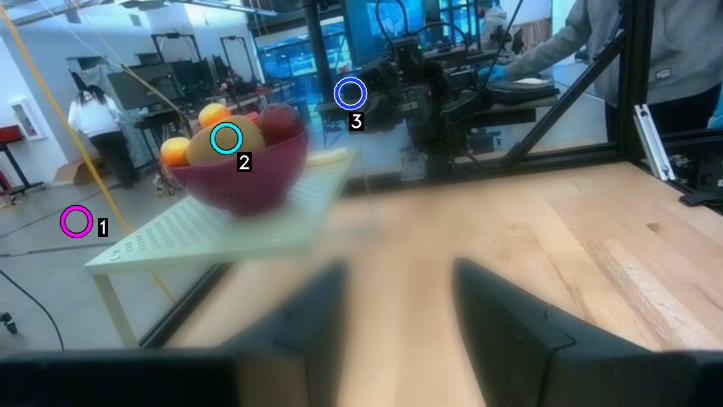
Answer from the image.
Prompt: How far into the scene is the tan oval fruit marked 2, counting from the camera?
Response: Depth: 32 cm.

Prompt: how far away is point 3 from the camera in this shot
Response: Depth: 129 cm.

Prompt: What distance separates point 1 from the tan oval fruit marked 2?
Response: Looks like 472 cm.

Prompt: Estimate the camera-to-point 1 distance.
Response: That's 395 cm.

